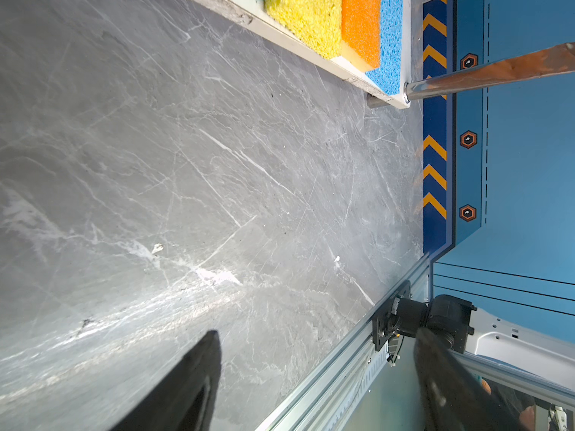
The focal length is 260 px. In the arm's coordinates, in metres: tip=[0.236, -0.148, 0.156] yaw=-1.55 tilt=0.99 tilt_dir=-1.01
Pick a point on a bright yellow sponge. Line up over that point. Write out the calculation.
Bright yellow sponge: at (306, 7)
Going straight down, the gripper lands at: (151, 273)
Gap right in the image ≈ 0.071 m
Gap up in the image ≈ 0.178 m
Image right, in the arm's axes = (cos(yaw), sin(yaw)) = (cos(-1.55), sin(-1.55)) = (0.021, -1.000)
Image up, in the arm's axes = (-sin(yaw), cos(yaw)) = (1.000, 0.021)
Move = gap right × image right + gap up × image up = 0.071 × (0.021, -1.000) + 0.178 × (1.000, 0.021) = (0.179, -0.067) m
Target = tip + move = (0.236, -0.148) + (0.179, -0.067) = (0.415, -0.215) m
Distance to move = √(0.179² + (-0.067)²) = 0.191 m
Lined up to begin with (within 0.02 m)? 0.191 ≥ 0.02, so no
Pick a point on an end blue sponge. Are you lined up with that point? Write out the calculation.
End blue sponge: at (385, 75)
Going straight down, the gripper lands at: (151, 273)
Gap right in the image ≈ 0.222 m
Gap up in the image ≈ 0.184 m
Image right, in the arm's axes = (cos(yaw), sin(yaw)) = (cos(-1.55), sin(-1.55)) = (0.021, -1.000)
Image up, in the arm's axes = (-sin(yaw), cos(yaw)) = (1.000, 0.021)
Move = gap right × image right + gap up × image up = 0.222 × (0.021, -1.000) + 0.184 × (1.000, 0.021) = (0.189, -0.218) m
Target = tip + move = (0.236, -0.148) + (0.189, -0.218) = (0.425, -0.366) m
Distance to move = √(0.189² + (-0.218)²) = 0.289 m
Lined up (within 0.02 m)? 0.289 ≥ 0.02, so no
